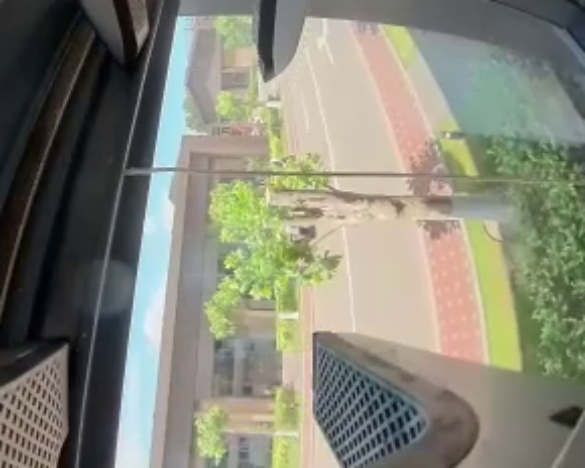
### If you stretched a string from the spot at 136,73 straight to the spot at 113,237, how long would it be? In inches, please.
3 in

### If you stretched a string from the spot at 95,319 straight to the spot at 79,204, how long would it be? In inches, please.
2 in

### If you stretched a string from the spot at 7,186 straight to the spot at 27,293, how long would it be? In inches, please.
2 in

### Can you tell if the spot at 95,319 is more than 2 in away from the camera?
Yes

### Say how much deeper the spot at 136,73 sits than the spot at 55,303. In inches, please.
1 in

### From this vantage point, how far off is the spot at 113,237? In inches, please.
4 in

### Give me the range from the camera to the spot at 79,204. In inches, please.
4 in

